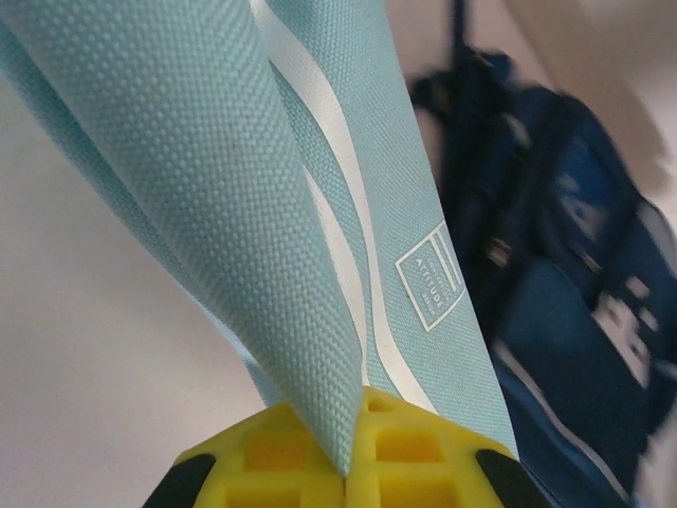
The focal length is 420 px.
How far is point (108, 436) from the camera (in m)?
0.217
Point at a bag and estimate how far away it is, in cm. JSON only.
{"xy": [567, 256], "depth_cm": 37.8}
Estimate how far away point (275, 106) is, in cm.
6.4
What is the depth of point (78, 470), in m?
0.209
